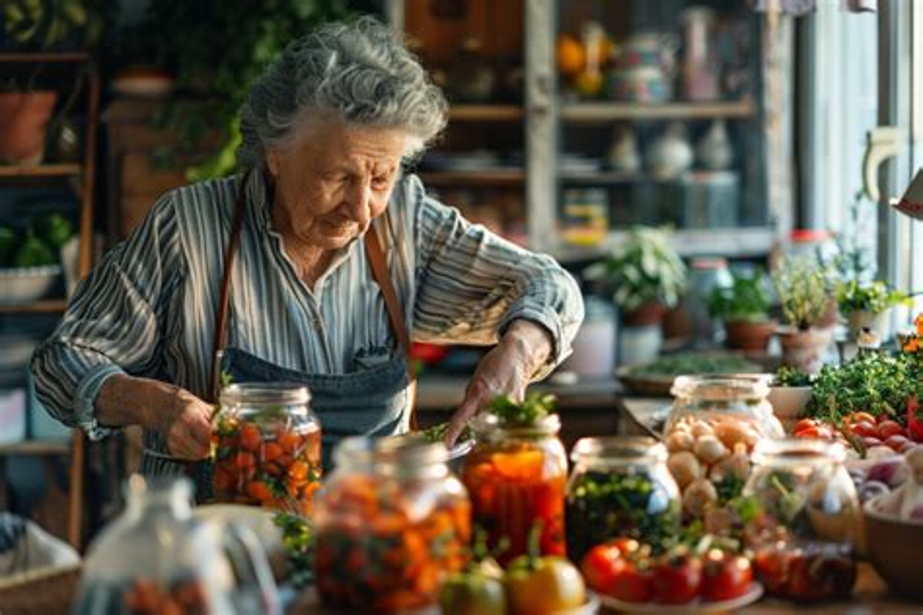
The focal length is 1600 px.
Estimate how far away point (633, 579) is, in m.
2.05
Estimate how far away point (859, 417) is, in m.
2.94
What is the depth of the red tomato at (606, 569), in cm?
208.4
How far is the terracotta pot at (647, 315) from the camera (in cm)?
546.9
